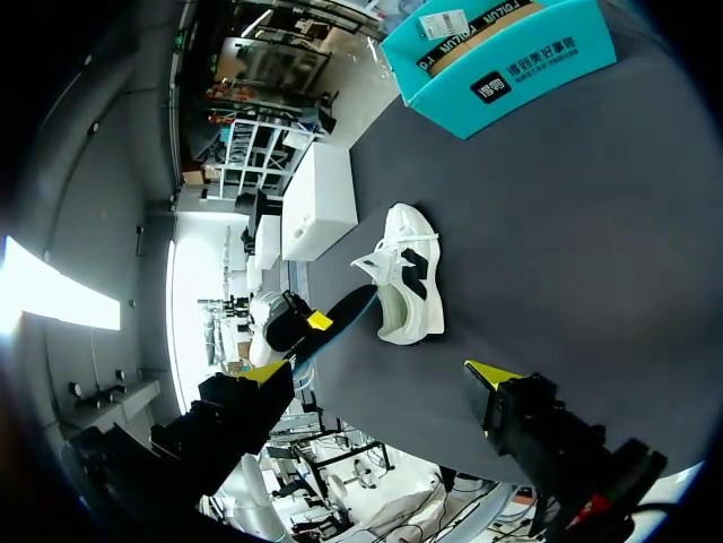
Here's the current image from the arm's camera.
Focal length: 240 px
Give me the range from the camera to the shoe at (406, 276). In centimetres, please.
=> 42.3 cm
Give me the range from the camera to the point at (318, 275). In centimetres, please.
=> 96.2 cm
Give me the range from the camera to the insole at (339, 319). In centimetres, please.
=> 38.0 cm
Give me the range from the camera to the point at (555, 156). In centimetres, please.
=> 25.3 cm
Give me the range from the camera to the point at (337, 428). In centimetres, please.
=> 180.9 cm
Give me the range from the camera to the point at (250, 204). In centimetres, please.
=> 405.9 cm
